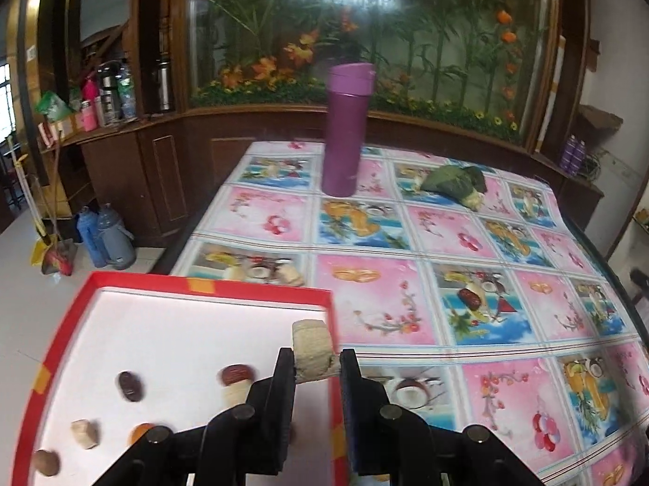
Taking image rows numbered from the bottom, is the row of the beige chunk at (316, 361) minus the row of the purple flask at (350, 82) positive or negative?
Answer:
negative
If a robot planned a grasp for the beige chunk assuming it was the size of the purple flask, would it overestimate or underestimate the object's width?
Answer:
overestimate
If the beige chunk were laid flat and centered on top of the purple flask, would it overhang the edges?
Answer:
no
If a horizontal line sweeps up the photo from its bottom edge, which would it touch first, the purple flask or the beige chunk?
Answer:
the beige chunk
